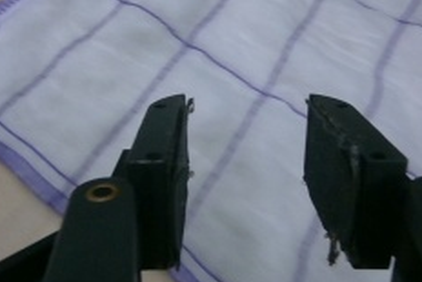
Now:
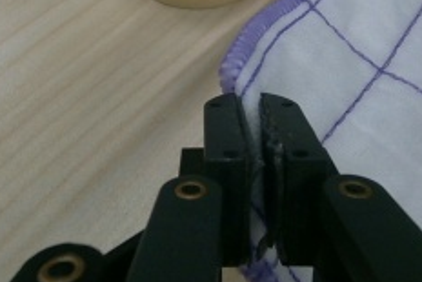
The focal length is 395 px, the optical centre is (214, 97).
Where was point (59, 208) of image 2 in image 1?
out of view
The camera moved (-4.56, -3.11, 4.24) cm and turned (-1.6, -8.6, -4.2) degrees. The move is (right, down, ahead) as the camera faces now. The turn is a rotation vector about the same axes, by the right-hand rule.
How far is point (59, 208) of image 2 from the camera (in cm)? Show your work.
In image 1: out of view, so can't triangulate
Depth ≈ 12.6 cm
